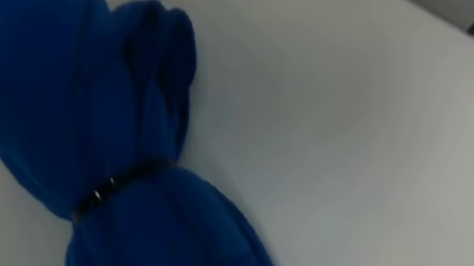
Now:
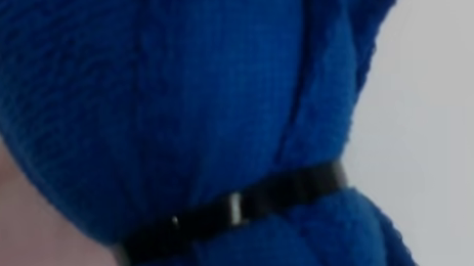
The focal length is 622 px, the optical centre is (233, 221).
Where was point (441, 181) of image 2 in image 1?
out of view
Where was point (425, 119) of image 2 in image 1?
out of view
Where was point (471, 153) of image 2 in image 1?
out of view
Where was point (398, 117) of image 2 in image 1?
out of view
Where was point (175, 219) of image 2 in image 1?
moved
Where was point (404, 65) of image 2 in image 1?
out of view
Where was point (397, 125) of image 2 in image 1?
out of view
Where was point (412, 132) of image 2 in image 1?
out of view
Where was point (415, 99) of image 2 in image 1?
out of view
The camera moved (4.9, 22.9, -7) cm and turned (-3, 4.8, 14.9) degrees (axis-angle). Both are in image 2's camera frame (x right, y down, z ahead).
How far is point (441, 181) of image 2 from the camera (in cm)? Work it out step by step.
Same point in image 1: out of view, so can't triangulate
Depth: about 30.9 cm
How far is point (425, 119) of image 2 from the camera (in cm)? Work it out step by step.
Same point in image 1: out of view, so can't triangulate
Depth: about 31.1 cm
